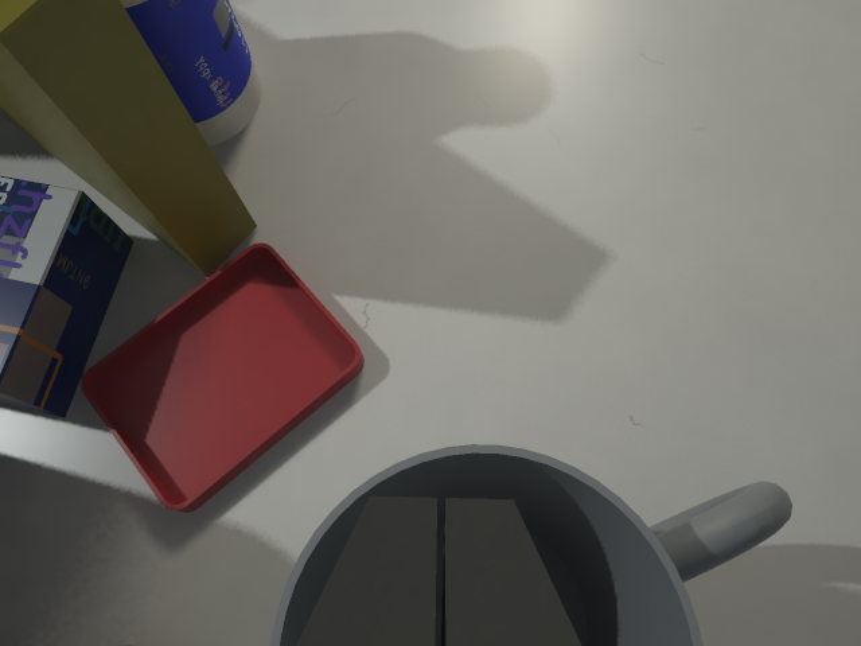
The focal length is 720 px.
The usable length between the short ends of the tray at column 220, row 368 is 7.5 centimetres.
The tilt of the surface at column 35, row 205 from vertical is 90°.
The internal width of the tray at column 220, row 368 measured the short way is 5.6 centimetres.
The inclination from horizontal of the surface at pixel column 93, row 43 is 90°.
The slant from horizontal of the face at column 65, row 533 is 0°.
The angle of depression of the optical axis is 70°.
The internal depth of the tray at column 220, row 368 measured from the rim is 0.8 centimetres.
